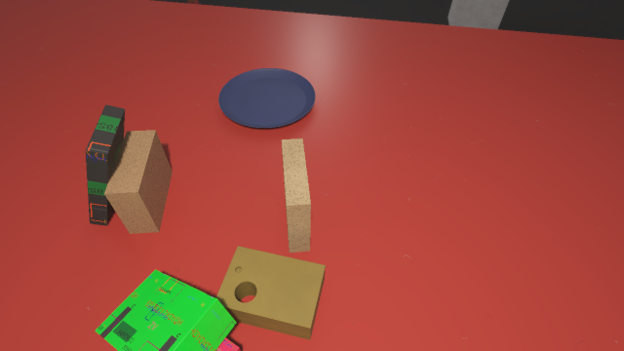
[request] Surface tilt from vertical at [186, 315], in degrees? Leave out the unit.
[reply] 64
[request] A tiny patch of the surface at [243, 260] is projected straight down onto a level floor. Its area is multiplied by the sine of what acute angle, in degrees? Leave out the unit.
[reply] 90
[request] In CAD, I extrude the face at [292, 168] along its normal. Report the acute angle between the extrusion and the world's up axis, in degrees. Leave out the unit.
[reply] 0
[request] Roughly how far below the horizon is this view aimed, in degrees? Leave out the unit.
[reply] 49
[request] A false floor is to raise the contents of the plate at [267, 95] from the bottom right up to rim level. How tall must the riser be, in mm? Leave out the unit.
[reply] 9
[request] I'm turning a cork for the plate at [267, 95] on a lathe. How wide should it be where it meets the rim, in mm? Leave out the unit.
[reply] 154
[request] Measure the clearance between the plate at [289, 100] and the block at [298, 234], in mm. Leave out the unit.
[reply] 113
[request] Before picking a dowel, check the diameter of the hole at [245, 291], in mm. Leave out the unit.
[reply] 22
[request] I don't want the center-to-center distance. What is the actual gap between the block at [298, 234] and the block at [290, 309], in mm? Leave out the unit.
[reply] 23
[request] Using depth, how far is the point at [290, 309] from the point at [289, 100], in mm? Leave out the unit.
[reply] 364
